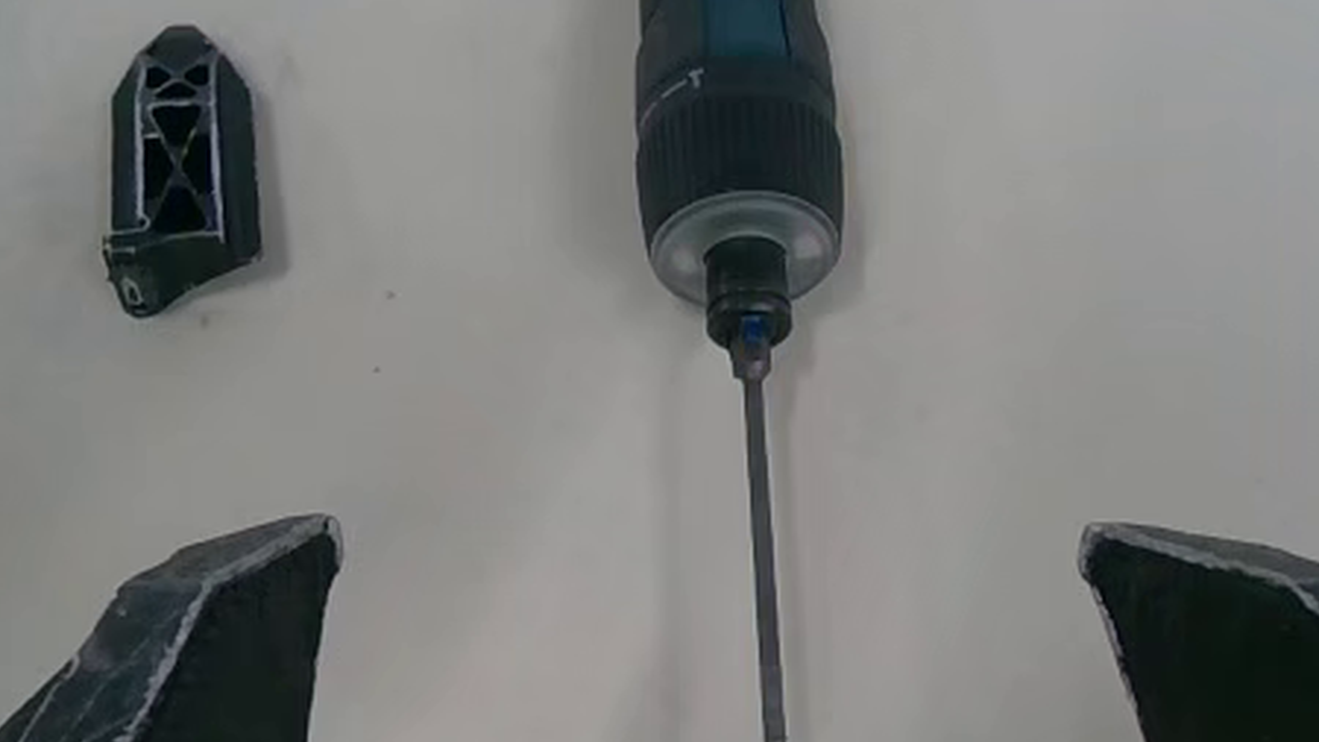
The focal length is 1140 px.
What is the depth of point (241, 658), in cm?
7.7
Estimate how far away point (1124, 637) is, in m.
0.095
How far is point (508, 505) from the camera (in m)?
0.191
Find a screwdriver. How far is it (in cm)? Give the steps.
Location: (740, 145)
Opposite edges: (650, 265), (832, 261)
Apparent span = sqrt((832 - 650)^2 + (265 - 261)^2) = 182 px
Real span ≈ 3.2 cm
Depth = focal length * real span / apparent span = 1140 * 3.2 / 182 = 20.0 cm
